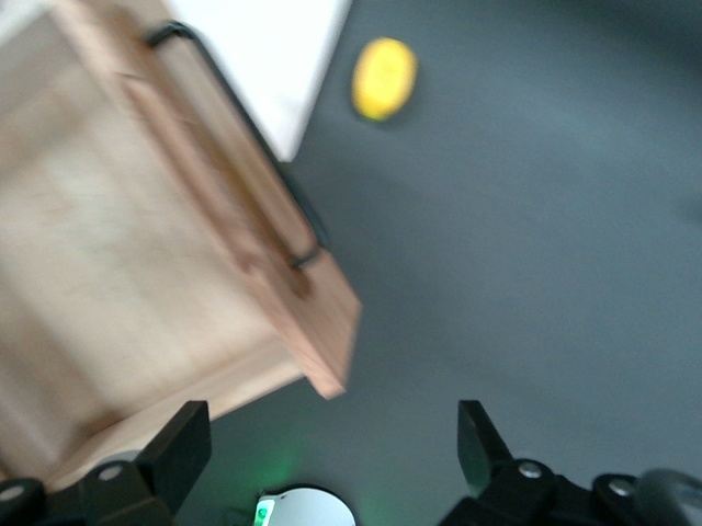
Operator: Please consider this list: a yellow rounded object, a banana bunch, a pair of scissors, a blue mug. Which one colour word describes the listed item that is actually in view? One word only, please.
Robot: Yellow
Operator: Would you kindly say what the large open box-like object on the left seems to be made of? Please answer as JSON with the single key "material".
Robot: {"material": "wood"}
Operator: For this image, determine the depth of the point at (414,301). Report lengths in m. Return JSON.
Robot: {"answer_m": 0.56}
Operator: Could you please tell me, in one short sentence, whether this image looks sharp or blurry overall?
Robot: The image looks rather blurry overall, although the gripper at the bottom edge is fairly sharp.
